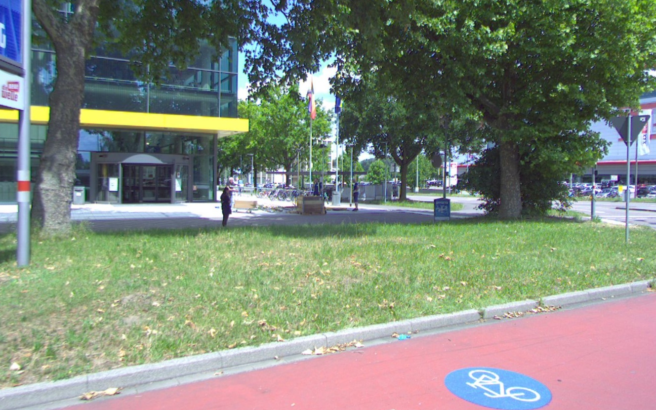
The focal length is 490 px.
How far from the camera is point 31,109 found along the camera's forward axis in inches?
282

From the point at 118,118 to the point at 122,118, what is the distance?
0.59ft

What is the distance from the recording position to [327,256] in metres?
8.08

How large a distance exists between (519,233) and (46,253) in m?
9.54

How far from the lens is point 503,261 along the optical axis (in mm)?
8073

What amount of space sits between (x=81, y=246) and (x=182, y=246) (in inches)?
74.3

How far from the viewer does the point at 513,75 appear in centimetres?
1772

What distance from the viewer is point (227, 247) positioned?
9.12 metres

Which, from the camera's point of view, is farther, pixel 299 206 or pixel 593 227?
pixel 299 206

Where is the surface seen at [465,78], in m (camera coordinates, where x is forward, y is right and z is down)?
(15.93, 4.47, -3.98)

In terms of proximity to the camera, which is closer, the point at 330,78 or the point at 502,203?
the point at 330,78

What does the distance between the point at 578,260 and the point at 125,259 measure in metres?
7.41

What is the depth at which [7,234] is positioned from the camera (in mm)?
10232

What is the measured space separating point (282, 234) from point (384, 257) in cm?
384

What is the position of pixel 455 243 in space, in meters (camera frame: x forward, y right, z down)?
(9.52, 2.44, 0.71)

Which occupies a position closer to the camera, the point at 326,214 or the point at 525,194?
the point at 525,194

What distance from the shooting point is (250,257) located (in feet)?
26.3

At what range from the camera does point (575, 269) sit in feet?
25.6

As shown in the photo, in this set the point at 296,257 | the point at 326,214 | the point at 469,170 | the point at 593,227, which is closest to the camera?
the point at 296,257

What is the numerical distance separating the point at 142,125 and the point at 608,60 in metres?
23.4

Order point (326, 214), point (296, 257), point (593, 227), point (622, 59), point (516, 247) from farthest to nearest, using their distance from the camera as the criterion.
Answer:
point (326, 214)
point (622, 59)
point (593, 227)
point (516, 247)
point (296, 257)

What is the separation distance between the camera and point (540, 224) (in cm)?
1433

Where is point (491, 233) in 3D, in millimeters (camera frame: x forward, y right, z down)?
(11177, 3688, 609)
